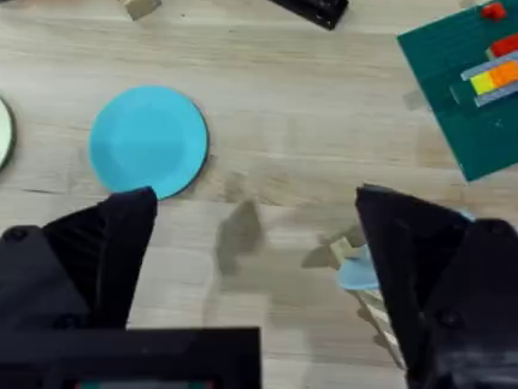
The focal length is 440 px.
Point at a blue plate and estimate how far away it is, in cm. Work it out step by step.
Position in the image: (149, 130)
Endpoints: (90, 131), (206, 149)
Apparent size = √((206 − 90)² + (149 − 131)²) = 117 px
Physical size ≈ 11.5 cm
Depth = focal length × physical size / apparent size = 440 × 11.5 / 117 = 43.2 cm
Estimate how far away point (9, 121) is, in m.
0.439
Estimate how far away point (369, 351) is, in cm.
39.1
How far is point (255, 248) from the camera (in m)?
0.411
